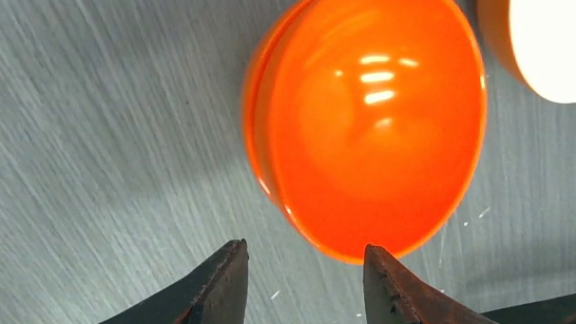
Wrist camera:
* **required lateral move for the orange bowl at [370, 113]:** right
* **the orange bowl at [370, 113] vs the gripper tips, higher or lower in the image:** higher
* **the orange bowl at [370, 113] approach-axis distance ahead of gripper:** 90mm
